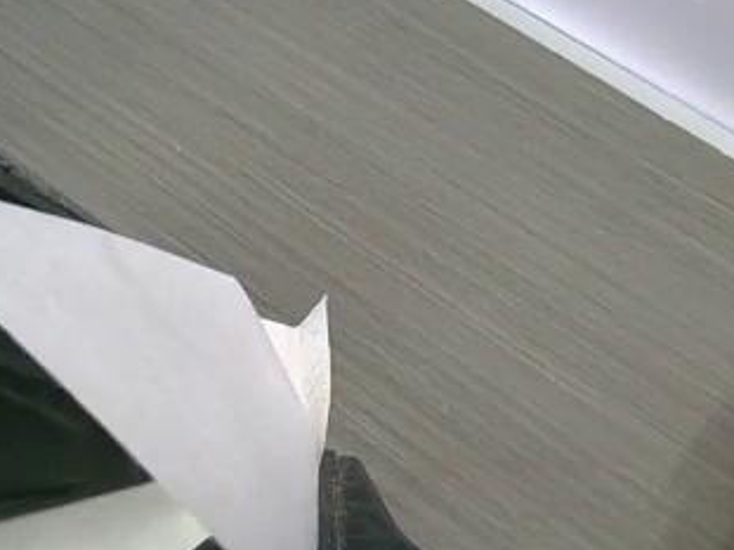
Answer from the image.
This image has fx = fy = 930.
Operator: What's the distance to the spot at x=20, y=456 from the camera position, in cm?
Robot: 11.0
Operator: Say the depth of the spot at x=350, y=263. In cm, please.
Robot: 57.0
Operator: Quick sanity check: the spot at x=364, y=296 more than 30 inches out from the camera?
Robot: no
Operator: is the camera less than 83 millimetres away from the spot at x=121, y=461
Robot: no
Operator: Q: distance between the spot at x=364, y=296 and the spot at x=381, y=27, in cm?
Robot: 21.4
